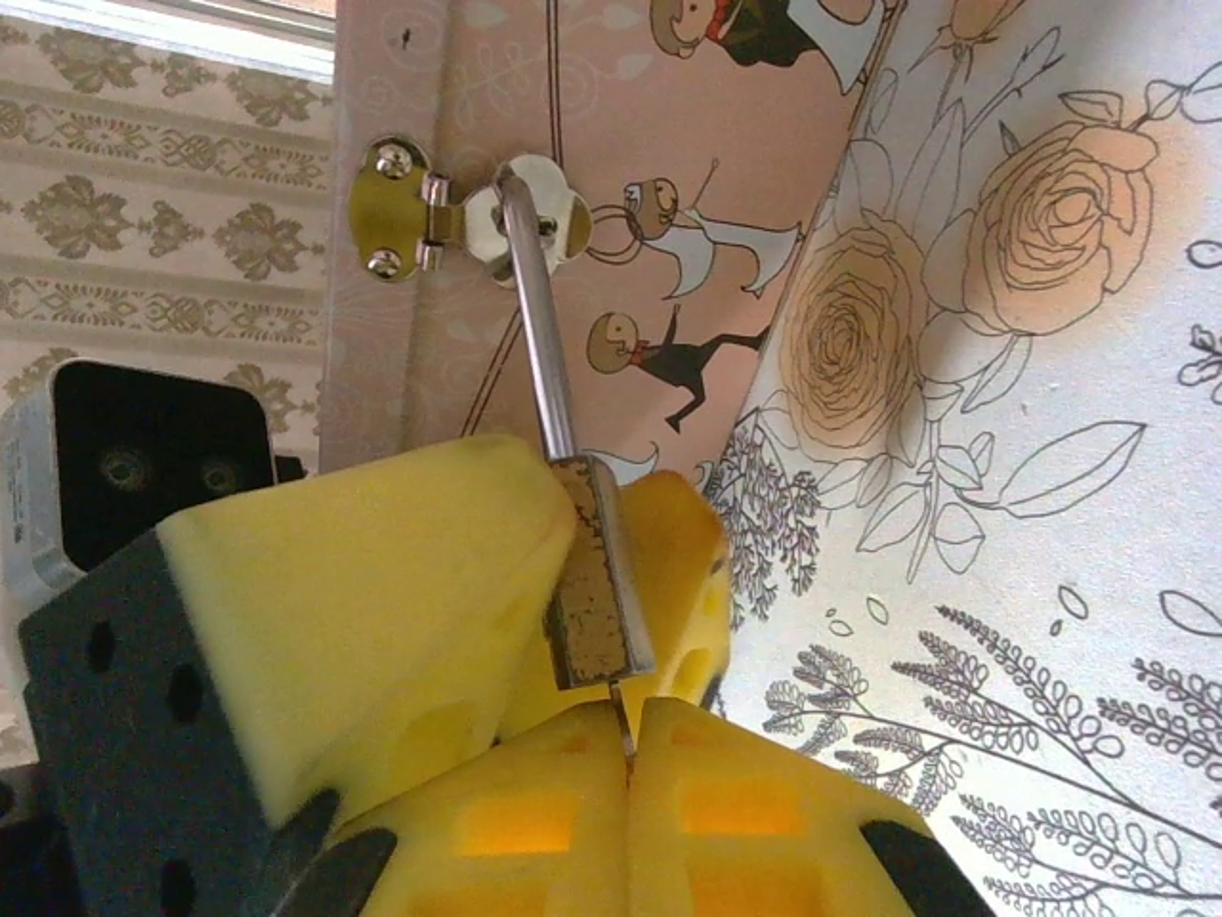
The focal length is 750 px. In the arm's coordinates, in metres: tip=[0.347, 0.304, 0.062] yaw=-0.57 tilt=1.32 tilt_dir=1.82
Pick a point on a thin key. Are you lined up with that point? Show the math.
Thin key: at (623, 723)
Spot straight below the gripper: (625, 742)
Offset right in the image ≈ 0.011 m
Offset up in the image ≈ 0.003 m
Image right, in the arm's axes = (cos(yaw), sin(yaw)) = (cos(-0.57), sin(-0.57)) = (0.842, -0.540)
Image up, in the arm's axes = (-sin(yaw), cos(yaw)) = (0.540, 0.842)
Move = offset right × image right + offset up × image up = 0.011 × (0.842, -0.540) + 0.003 × (0.540, 0.842) = (0.011, -0.003) m
Target = tip + move = (0.347, 0.304) + (0.011, -0.003) = (0.358, 0.301) m
Length of the move = √(0.011² + (-0.003)²) = 0.011 m
Lined up (within 0.02 m)? 0.011 < 0.02, so yes
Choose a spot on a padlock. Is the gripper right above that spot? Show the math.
Padlock: at (598, 574)
Spot straight below the gripper: (625, 742)
Offset right in the image ≈ 0.010 m (measured parallel to the ground, though from here the point appears left of the landing spot)
Offset up in the image ≈ 0.020 m
Image right, in the arm's axes = (cos(yaw), sin(yaw)) = (cos(-0.57), sin(-0.57)) = (0.842, -0.540)
Image up, in the arm's axes = (-sin(yaw), cos(yaw)) = (0.540, 0.842)
Move = offset right × image right + offset up × image up = 0.010 × (0.842, -0.540) + 0.020 × (0.540, 0.842) = (0.019, 0.011) m
Target = tip + move = (0.347, 0.304) + (0.019, 0.011) = (0.366, 0.315) m
Length of the move = √(0.019² + 0.011²) = 0.022 m
Lined up (within 0.02 m)? 0.022 ≥ 0.02, so no
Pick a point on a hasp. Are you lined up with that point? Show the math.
Hasp: at (541, 186)
Spot straight below the gripper: (625, 742)
Offset right in the image ≈ -0.004 m
Offset up in the image ≈ 0.083 m
Image right, in the arm's axes = (cos(yaw), sin(yaw)) = (cos(-0.57), sin(-0.57)) = (0.842, -0.540)
Image up, in the arm's axes = (-sin(yaw), cos(yaw)) = (0.540, 0.842)
Move = offset right × image right + offset up × image up = -0.004 × (0.842, -0.540) + 0.083 × (0.540, 0.842) = (0.041, 0.072) m
Target = tip + move = (0.347, 0.304) + (0.041, 0.072) = (0.388, 0.376) m
Length of the move = √(0.041² + 0.072²) = 0.083 m
Lined up (within 0.02 m)? 0.083 ≥ 0.02, so no
